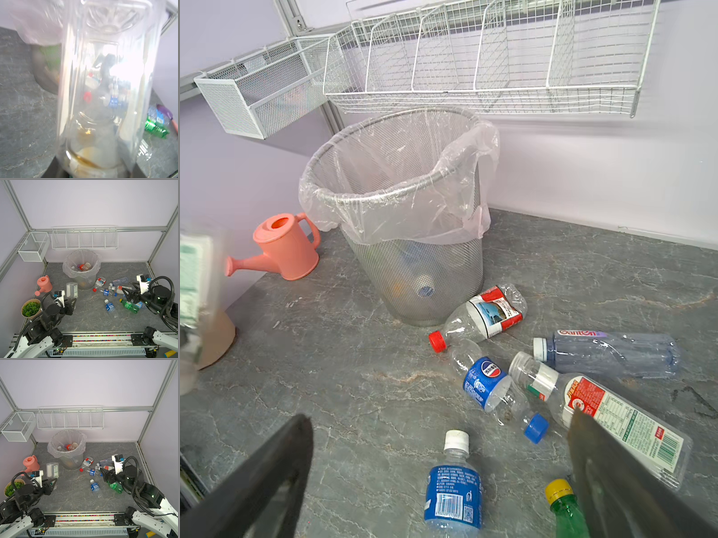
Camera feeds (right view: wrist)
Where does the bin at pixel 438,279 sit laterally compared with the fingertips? right by 0.3 cm
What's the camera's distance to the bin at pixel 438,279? about 47.4 cm
